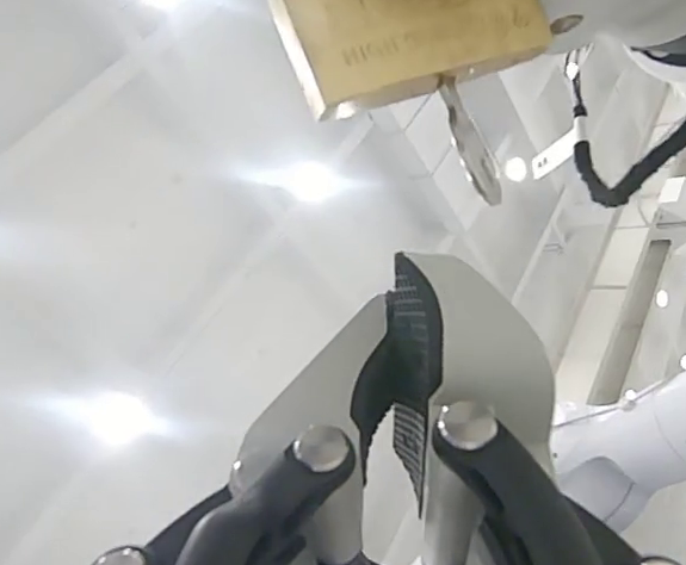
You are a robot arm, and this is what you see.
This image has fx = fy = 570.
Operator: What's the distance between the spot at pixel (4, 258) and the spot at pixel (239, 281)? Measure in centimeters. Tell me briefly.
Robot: Close to 169 centimetres.
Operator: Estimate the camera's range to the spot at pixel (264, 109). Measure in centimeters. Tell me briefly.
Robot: Around 471 centimetres.
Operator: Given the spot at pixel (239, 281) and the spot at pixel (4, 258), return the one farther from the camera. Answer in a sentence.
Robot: The spot at pixel (239, 281) is further away.
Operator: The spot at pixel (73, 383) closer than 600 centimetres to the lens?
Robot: Yes.
